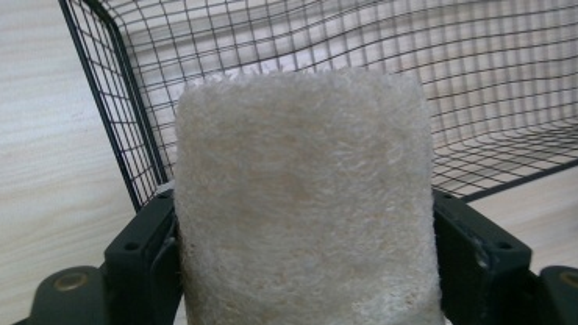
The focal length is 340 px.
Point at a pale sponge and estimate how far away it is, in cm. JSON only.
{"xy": [303, 192], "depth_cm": 6.5}
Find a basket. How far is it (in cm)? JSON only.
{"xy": [497, 55], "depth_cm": 26.6}
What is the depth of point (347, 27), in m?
0.239
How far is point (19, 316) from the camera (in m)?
0.228
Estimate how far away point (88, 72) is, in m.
0.136
